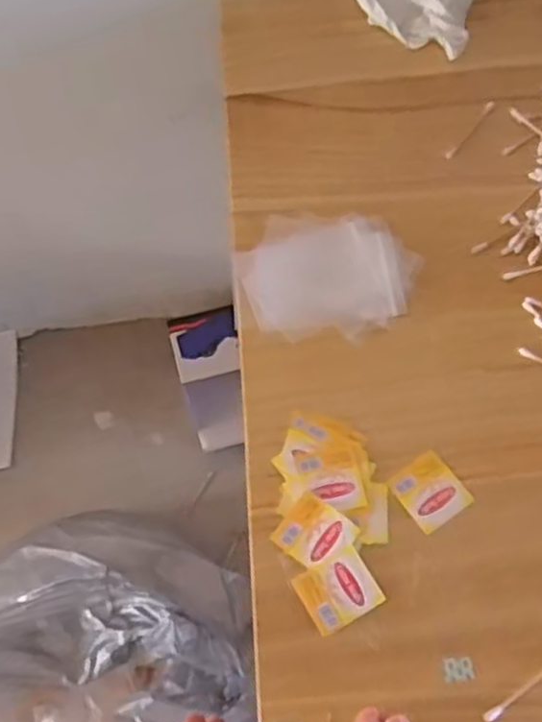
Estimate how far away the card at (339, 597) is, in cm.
46.8
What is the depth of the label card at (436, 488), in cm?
49.9
